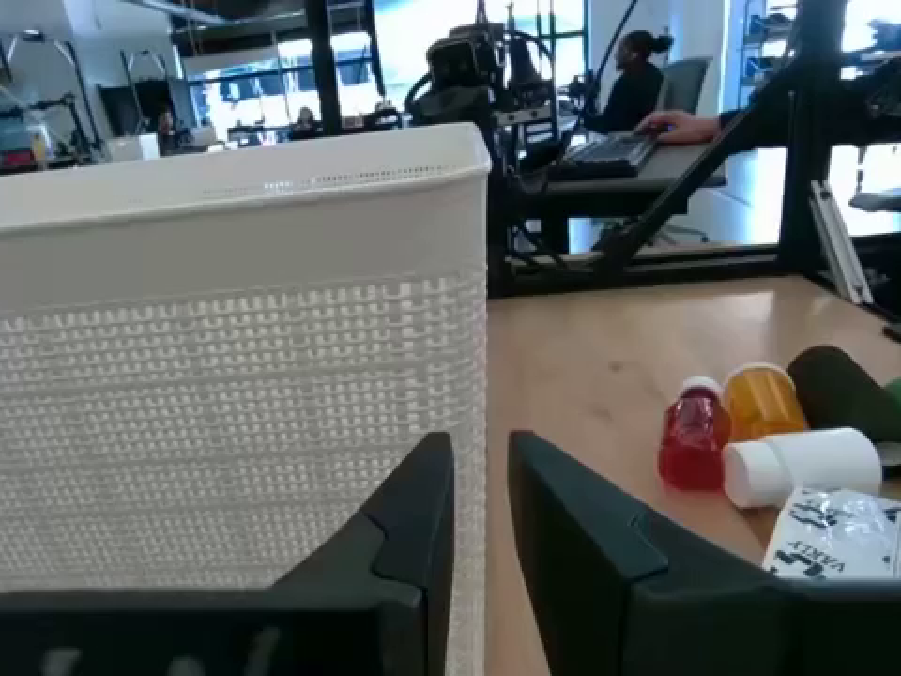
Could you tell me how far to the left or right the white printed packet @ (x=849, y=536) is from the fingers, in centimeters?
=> Right 19.0 cm
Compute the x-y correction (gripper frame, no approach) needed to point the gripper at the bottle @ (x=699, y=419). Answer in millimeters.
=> Right 173 mm, down 125 mm
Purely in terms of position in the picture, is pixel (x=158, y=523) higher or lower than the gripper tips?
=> Lower
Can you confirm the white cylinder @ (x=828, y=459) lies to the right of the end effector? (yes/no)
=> Yes
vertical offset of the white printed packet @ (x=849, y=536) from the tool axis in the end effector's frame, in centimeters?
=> Down 12.4 cm
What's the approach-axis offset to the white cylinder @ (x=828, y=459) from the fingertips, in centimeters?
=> 20.3 cm
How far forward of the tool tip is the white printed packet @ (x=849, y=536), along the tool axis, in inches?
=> 5.4 in
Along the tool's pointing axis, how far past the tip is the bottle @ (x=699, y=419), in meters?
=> 0.260 m
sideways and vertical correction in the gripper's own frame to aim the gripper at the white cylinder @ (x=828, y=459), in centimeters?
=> Right 22.1 cm, down 12.1 cm
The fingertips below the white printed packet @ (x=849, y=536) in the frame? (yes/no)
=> No
